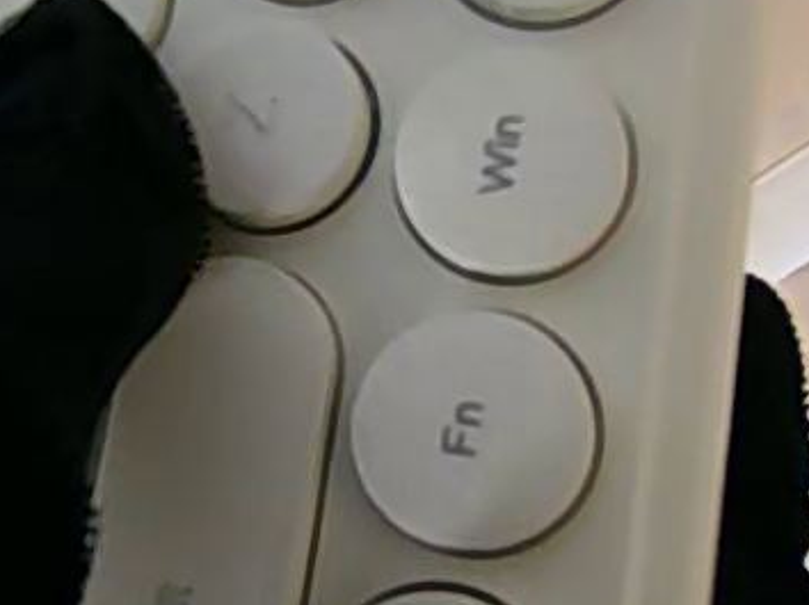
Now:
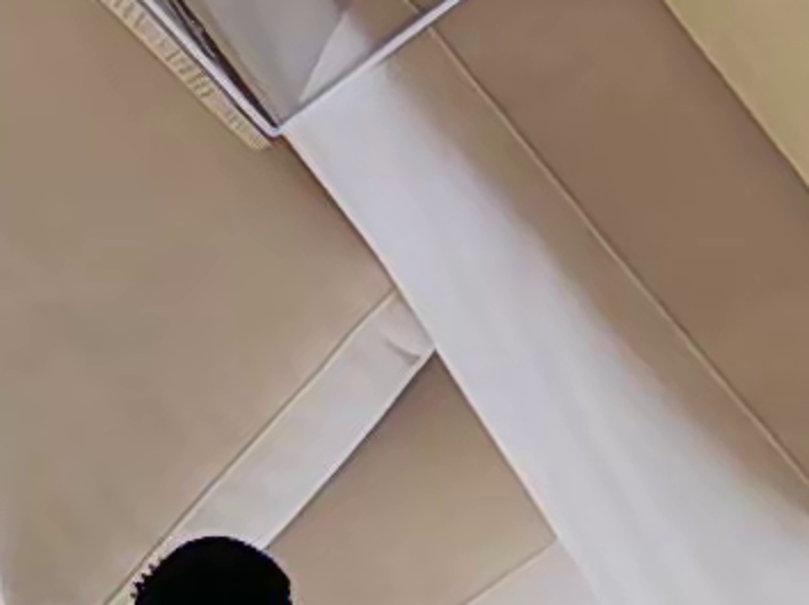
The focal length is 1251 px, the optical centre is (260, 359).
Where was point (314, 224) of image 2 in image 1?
out of view
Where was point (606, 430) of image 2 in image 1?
out of view
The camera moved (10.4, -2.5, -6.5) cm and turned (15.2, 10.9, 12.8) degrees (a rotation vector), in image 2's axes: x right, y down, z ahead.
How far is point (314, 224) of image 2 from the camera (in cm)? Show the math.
Same point in image 1: out of view, so can't triangulate
Depth by eye ≈ 55.3 cm
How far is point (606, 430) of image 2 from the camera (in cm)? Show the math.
Same point in image 1: out of view, so can't triangulate
Depth by eye ≈ 51.1 cm
